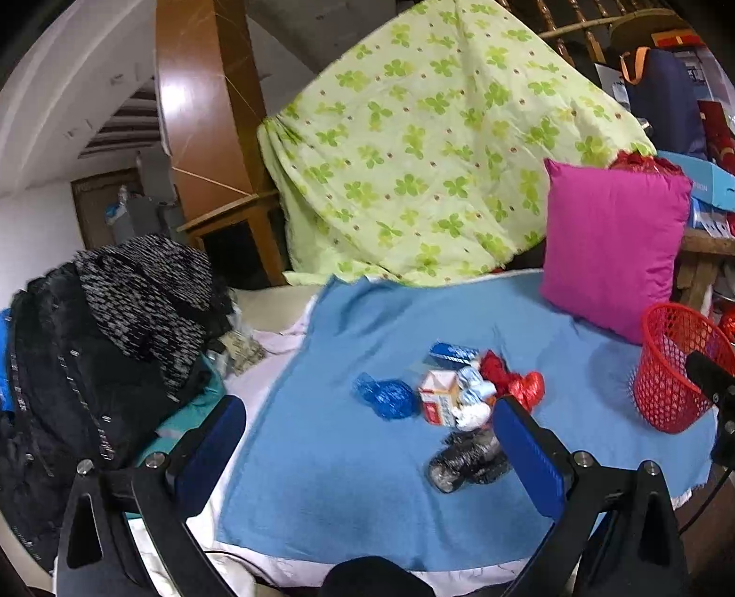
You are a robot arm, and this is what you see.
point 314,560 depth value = 10.3 in.
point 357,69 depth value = 37.5 in.
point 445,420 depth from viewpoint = 16.8 in.
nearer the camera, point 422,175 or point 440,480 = Point 440,480.
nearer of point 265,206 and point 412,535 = Point 412,535.
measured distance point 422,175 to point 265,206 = 25.4 in.
